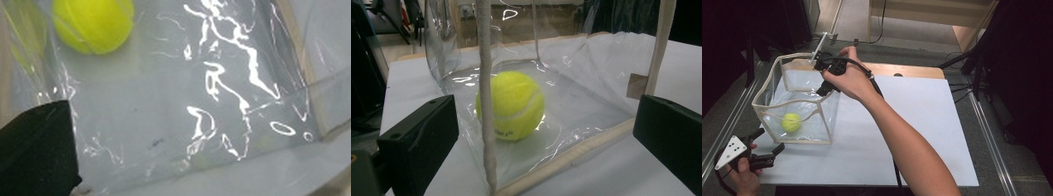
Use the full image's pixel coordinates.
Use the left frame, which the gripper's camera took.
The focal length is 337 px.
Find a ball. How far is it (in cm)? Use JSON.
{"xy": [93, 13], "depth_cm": 27.7}
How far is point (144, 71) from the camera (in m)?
0.32
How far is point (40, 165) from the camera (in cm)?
7.7
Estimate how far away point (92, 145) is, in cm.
30.8
